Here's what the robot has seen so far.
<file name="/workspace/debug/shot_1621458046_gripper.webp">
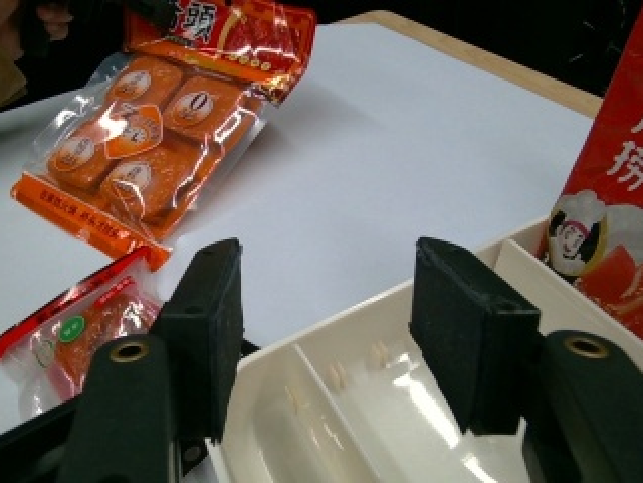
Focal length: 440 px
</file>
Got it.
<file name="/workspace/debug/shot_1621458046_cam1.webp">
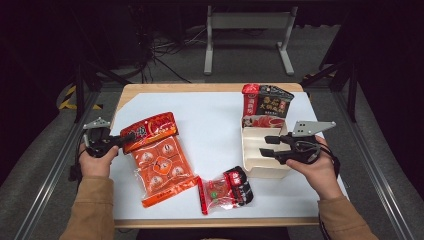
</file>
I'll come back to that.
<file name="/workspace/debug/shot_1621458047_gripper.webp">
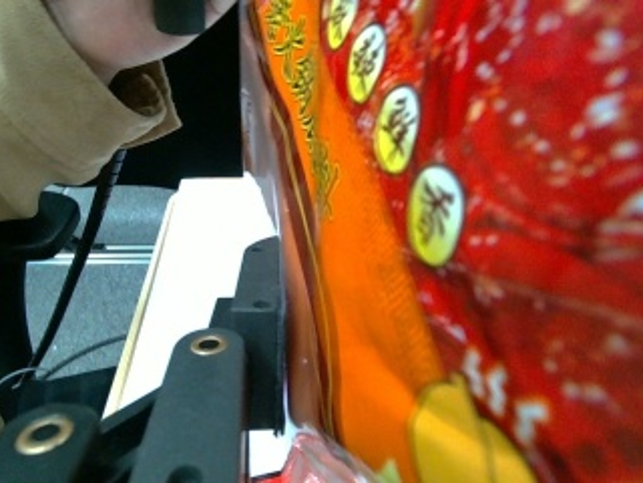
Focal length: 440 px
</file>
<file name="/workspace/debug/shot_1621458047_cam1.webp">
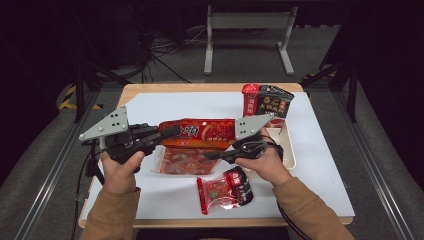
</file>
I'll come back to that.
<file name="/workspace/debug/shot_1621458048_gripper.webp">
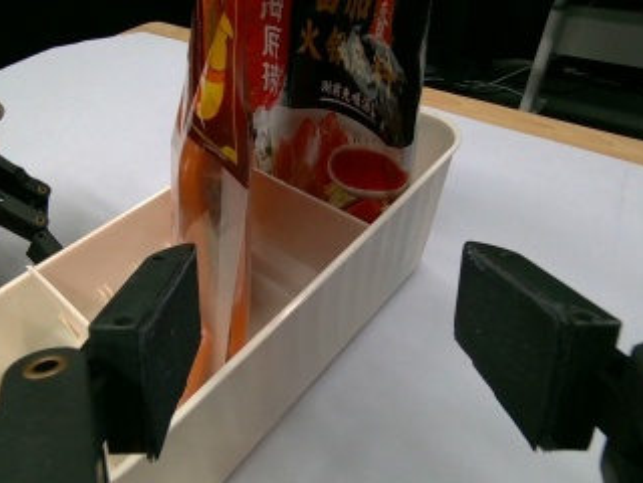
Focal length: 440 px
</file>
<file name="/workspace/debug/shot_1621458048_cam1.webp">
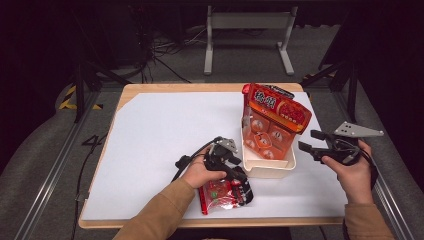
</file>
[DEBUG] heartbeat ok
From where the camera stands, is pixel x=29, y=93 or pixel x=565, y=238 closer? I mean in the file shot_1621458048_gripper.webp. Pixel x=565, y=238.
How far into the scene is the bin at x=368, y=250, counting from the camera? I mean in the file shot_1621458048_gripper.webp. Maybe 7.3in.
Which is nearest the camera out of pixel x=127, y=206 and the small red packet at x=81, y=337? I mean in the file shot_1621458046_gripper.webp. The small red packet at x=81, y=337 is nearer.
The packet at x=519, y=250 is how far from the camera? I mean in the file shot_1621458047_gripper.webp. It's 1.9in away.
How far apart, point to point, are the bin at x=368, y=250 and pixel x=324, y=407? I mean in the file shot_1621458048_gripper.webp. ~3.5in
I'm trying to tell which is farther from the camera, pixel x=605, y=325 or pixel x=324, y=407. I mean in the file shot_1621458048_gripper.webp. The farther one is pixel x=324, y=407.
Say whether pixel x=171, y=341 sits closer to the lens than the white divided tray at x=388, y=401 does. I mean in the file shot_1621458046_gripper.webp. yep
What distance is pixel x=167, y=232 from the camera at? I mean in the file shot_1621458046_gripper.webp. Depth: 12.5in.
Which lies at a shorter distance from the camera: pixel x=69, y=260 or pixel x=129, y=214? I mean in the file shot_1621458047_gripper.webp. I'd say pixel x=69, y=260.
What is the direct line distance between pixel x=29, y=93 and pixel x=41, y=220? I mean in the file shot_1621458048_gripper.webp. Close to 13.4in.
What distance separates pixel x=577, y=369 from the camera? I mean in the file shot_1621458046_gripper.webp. About 2.5in.
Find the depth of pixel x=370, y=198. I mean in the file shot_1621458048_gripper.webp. Looks like 8.5in.
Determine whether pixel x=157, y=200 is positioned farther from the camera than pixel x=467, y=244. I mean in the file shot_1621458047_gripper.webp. yep
